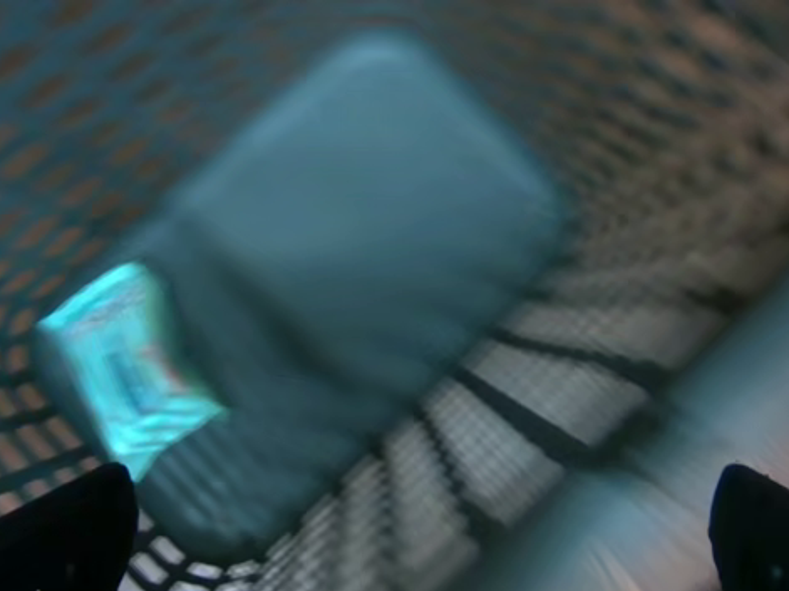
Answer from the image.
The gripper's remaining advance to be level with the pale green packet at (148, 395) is 22.5 cm.
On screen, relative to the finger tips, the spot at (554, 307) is higher.
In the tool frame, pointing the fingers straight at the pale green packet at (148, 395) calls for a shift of 17.8 cm to the left and 14.2 cm down.
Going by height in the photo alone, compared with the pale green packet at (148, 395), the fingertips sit lower.
